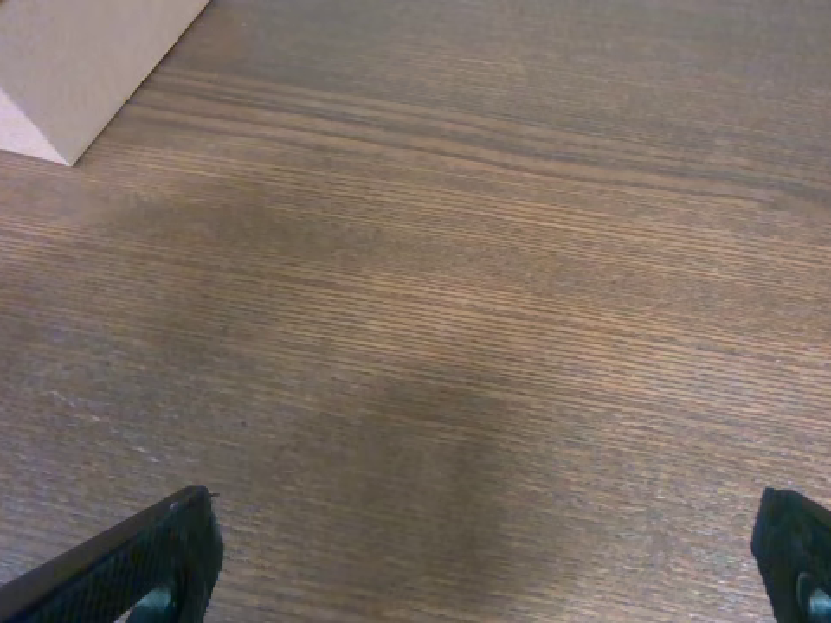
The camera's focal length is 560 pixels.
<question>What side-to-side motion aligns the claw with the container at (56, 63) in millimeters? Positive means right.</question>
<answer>-175</answer>
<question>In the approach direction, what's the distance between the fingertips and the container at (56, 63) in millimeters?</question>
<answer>170</answer>
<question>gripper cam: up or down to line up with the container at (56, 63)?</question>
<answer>up</answer>
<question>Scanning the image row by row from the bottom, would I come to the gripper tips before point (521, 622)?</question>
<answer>no</answer>
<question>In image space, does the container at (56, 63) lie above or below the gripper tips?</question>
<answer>above</answer>
